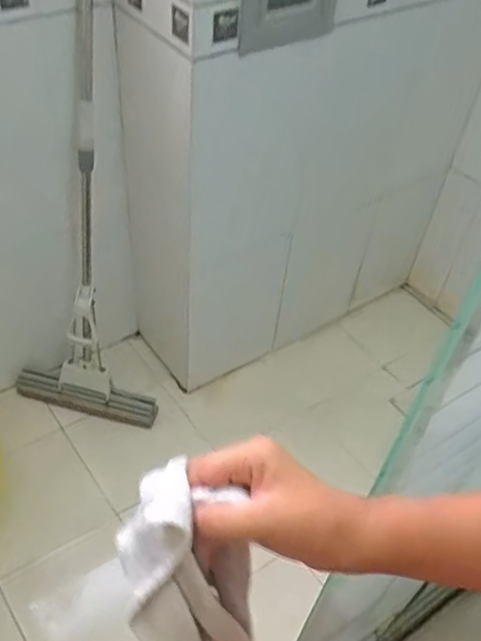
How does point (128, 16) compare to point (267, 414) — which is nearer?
point (128, 16)

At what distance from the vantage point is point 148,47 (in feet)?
3.977

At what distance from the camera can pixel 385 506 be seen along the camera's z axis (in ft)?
1.183

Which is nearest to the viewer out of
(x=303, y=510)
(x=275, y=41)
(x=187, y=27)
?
(x=303, y=510)

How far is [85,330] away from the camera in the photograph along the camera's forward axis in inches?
59.59

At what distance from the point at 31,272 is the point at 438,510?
130.9 cm

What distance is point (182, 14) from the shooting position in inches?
42.87

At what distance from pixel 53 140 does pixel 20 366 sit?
0.606 meters

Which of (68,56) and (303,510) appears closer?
(303,510)

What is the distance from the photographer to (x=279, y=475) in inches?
13.81

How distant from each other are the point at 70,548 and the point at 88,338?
0.509 meters

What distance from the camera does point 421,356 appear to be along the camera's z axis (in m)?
1.894

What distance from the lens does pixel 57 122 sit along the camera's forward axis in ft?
4.369

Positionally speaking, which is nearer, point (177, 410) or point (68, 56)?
point (68, 56)

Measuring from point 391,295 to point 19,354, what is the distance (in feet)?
3.948

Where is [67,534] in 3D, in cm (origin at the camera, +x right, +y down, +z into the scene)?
(-40.5, 50.2, 137.2)

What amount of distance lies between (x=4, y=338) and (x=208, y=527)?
136.6 cm

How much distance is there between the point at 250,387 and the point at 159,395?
0.272 metres

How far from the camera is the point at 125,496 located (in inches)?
57.86

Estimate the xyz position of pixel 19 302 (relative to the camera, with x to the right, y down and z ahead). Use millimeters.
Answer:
(-541, -37, 1500)

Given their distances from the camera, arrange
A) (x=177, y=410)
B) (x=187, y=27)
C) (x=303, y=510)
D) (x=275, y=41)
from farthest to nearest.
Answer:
(x=177, y=410), (x=275, y=41), (x=187, y=27), (x=303, y=510)

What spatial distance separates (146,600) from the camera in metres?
0.345

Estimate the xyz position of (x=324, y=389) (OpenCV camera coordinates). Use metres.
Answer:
(0.247, 0.209, 1.796)
